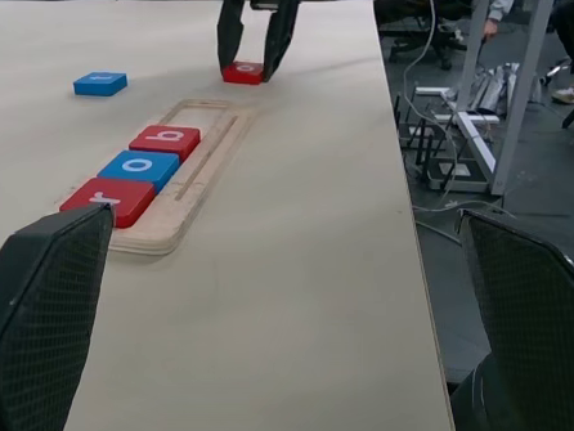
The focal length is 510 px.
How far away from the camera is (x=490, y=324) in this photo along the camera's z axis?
0.313ft

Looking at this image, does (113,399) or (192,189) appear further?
(192,189)

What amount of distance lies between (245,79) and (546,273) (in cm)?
32.0

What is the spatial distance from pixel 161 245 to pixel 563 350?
14.0 centimetres

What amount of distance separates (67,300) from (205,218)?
137 mm

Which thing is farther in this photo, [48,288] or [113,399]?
[113,399]

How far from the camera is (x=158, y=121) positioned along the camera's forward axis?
29.3 cm

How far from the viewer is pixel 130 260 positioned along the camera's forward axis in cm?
18.3

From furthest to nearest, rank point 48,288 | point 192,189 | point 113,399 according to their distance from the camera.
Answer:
point 192,189
point 113,399
point 48,288

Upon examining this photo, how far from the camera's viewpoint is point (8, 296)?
2.39 inches

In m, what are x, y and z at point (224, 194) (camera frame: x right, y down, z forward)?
(-0.029, -0.009, 0.229)

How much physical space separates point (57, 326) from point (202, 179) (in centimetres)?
15.9

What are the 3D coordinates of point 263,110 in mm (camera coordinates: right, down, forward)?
(-16, -69, 327)

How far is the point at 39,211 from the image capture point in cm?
21.1

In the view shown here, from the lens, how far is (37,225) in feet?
0.257

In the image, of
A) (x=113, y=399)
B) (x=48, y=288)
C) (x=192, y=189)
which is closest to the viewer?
(x=48, y=288)

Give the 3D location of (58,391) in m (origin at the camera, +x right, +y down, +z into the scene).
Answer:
(-0.033, 0.026, 0.073)

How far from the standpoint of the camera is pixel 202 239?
0.645 ft

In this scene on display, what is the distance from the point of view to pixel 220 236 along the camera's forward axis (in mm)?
200

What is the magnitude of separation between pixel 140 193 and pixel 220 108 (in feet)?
0.418

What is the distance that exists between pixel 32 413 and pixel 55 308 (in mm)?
14

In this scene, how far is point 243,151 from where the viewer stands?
27.3cm
